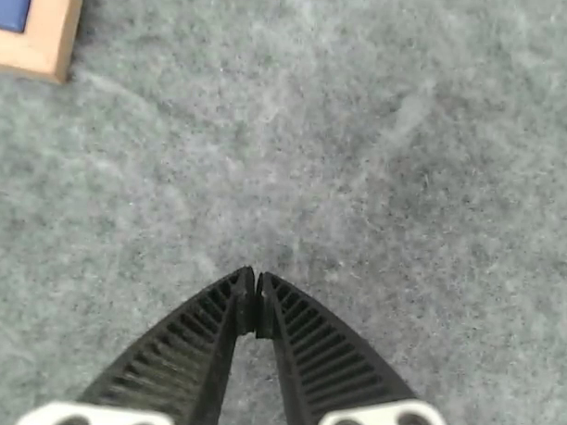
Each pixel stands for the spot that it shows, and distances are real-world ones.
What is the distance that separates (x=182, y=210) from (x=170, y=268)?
0.059 ft

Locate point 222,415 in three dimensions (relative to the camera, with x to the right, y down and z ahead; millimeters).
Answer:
(-18, 61, 127)

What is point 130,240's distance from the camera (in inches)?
4.88

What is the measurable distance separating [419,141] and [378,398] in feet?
0.301

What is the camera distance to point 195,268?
12.8 cm

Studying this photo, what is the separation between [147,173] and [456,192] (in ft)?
0.336

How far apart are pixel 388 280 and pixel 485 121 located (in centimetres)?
6.5

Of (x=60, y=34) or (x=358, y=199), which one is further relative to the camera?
(x=358, y=199)

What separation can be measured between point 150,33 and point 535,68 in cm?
13.4

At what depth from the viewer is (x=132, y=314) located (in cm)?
12.3

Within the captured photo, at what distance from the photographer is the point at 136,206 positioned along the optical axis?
12.4 cm

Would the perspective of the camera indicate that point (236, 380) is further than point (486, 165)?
No

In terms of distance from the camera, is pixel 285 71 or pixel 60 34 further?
pixel 285 71

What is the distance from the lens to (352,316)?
0.452 ft

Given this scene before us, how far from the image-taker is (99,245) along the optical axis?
0.122 metres

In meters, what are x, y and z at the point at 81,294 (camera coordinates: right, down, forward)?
(-0.058, 0.024, 0.121)

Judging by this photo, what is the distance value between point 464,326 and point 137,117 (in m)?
0.127

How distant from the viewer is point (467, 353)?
0.478 feet

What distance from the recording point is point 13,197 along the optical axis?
0.117 meters

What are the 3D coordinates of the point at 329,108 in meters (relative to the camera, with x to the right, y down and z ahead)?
(0.015, -0.034, 0.138)

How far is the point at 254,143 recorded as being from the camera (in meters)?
0.132
